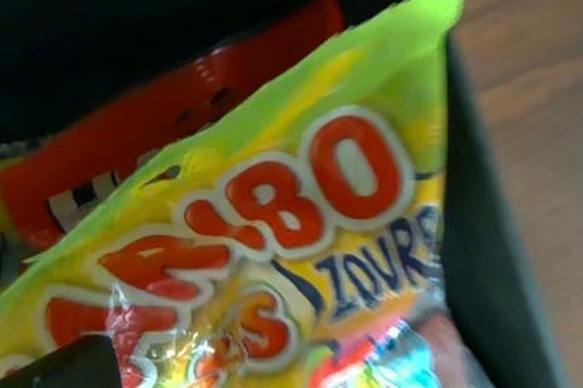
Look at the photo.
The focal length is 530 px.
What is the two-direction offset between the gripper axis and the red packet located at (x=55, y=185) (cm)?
7.1 left / 1.6 up

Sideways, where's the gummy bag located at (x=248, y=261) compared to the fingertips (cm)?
2.2 left

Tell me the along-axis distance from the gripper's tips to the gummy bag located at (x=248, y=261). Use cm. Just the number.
2.2

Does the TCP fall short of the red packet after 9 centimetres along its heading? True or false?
False.

